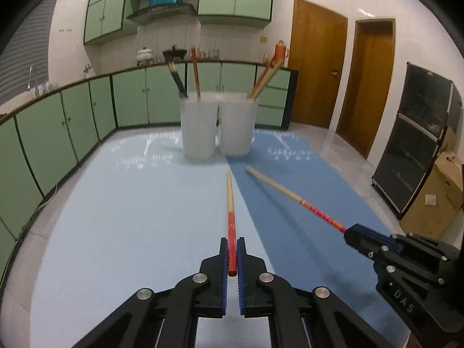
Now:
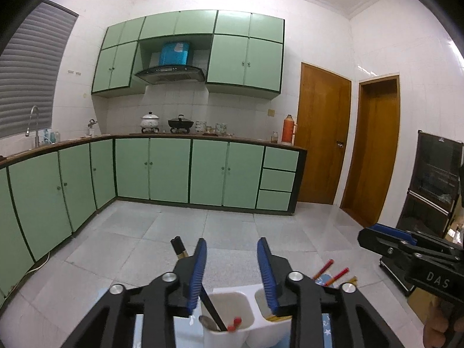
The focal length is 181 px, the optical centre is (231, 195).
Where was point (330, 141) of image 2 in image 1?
[325, 70]
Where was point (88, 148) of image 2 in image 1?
[88, 86]
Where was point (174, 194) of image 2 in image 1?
[172, 115]
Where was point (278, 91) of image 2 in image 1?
[268, 19]
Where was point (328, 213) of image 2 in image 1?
[324, 134]
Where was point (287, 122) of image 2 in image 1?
[278, 47]
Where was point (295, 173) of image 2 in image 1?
[287, 91]
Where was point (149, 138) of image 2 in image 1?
[145, 68]
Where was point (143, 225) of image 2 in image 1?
hidden
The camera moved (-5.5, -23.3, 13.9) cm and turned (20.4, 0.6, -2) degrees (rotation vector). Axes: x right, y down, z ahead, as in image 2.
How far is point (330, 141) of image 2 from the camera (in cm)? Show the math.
In image 1: (325, 70)
Lens distortion: too large to triangulate
Depth by eye ≈ 225.7 cm
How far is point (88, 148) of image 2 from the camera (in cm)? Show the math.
In image 1: (88, 86)
Lens distortion: too large to triangulate
Depth by eye ≈ 124.7 cm
